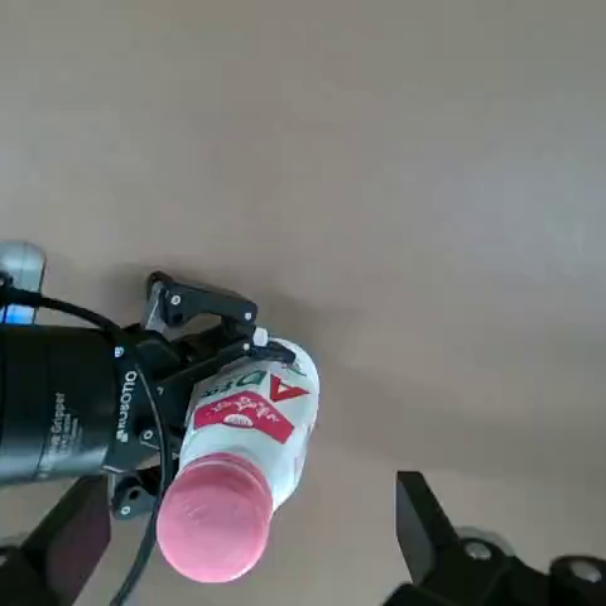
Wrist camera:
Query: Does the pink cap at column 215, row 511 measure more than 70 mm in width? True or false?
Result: false
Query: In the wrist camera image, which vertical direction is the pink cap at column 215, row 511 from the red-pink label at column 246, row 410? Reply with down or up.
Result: down
